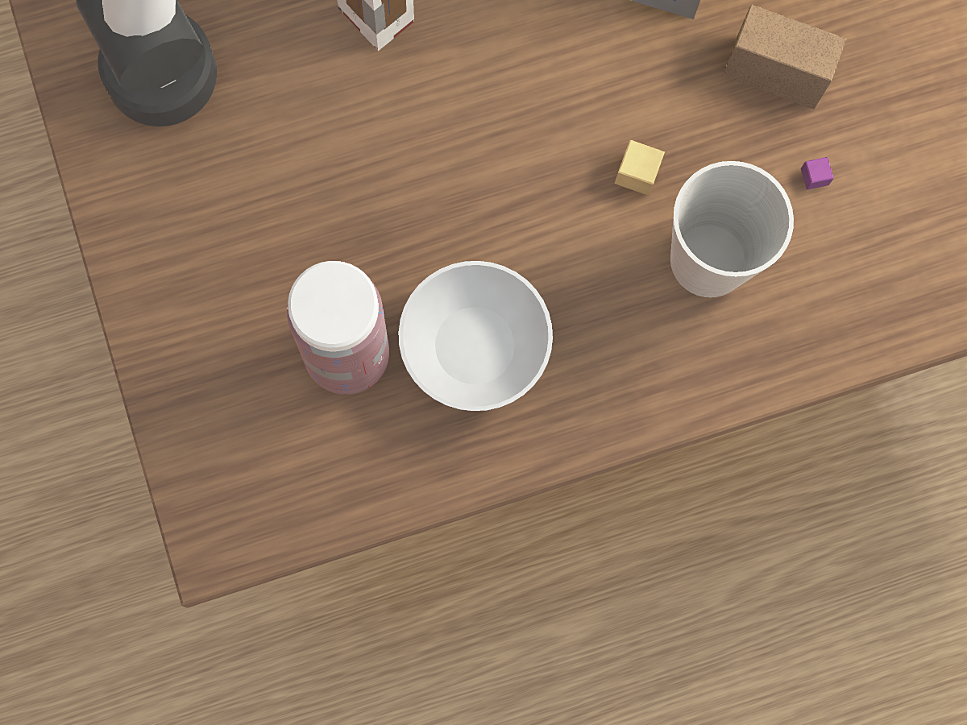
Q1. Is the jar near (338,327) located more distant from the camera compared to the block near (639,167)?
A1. no

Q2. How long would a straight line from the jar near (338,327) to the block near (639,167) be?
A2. They're about 28.3 centimetres apart.

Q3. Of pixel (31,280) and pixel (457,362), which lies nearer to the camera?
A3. The nearer one is pixel (457,362).

